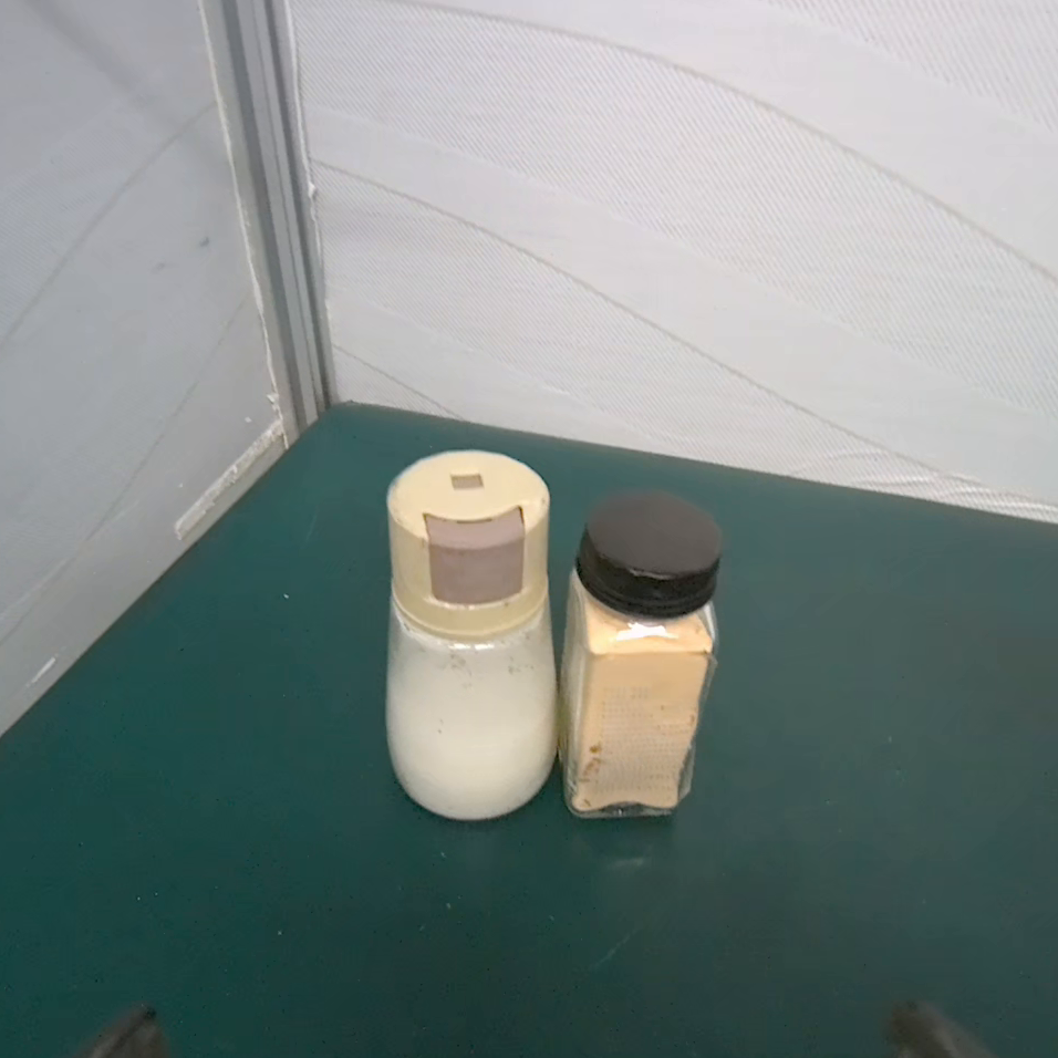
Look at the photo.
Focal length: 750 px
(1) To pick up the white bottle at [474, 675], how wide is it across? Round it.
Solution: Around 5 centimetres, I'd say.
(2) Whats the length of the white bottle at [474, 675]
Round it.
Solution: 12 centimetres or so.
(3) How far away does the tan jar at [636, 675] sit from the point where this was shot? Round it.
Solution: It's 23 centimetres away.
